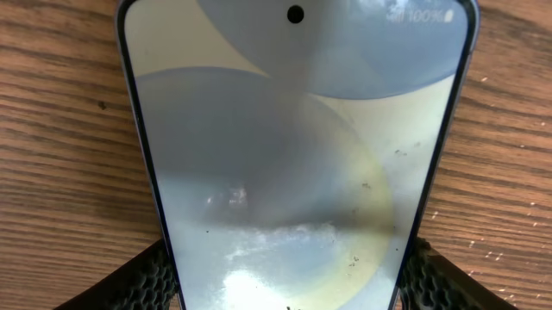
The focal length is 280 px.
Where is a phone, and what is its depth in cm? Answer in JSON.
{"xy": [296, 91], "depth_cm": 6.5}
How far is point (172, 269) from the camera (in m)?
0.092
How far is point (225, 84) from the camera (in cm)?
6.4
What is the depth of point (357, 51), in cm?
6.1
